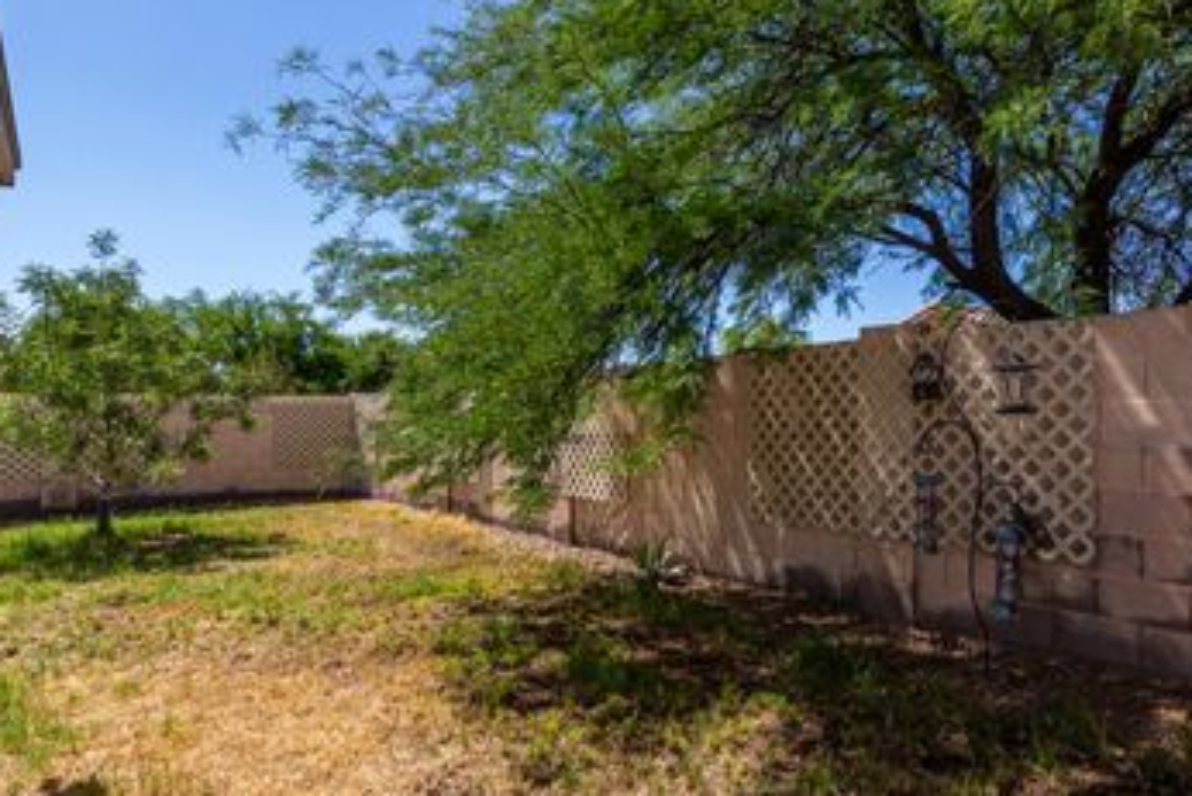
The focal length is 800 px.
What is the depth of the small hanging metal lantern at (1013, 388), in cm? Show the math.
Opposite edges: (1016, 352), (1016, 416)
Real size ≈ 34.5 cm
Apparent size = 416 − 352 = 64 px
Distance from the camera = focal length × real size / apparent size = 800 × 34.5 / 64 = 431.2 cm
